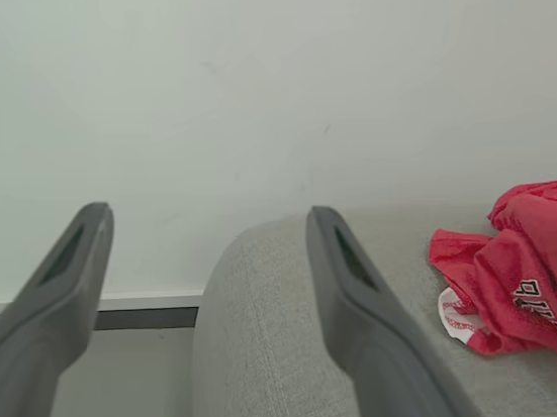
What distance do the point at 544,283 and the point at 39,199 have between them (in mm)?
612

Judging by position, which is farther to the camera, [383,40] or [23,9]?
[383,40]

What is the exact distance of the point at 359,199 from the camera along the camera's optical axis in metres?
0.764

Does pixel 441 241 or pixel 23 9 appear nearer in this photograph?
pixel 441 241

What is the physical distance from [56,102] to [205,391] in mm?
423

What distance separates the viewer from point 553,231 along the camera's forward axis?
0.978 feet

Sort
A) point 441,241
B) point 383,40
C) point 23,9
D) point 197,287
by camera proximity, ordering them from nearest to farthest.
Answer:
point 441,241
point 23,9
point 383,40
point 197,287

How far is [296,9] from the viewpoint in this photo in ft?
2.025

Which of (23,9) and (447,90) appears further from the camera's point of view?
(447,90)

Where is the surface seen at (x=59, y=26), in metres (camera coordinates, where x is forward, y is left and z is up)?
(0.567, 0.270, 0.224)

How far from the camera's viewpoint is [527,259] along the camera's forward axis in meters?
0.312

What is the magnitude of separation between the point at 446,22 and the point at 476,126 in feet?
0.537

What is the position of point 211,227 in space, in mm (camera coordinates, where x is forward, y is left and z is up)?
(738, 103, -29)

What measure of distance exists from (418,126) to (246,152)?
24.9 centimetres

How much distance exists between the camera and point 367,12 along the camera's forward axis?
63.7cm

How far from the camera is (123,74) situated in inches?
23.98

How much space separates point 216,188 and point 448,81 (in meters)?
0.355

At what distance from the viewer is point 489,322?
315 millimetres

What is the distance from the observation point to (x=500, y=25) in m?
0.680

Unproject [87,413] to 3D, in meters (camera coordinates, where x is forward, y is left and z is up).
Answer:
(0.649, 0.260, -0.280)

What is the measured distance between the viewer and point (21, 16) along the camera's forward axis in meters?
0.552

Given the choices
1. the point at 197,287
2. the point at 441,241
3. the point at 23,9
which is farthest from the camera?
the point at 197,287

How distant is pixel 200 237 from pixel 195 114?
19.4 centimetres
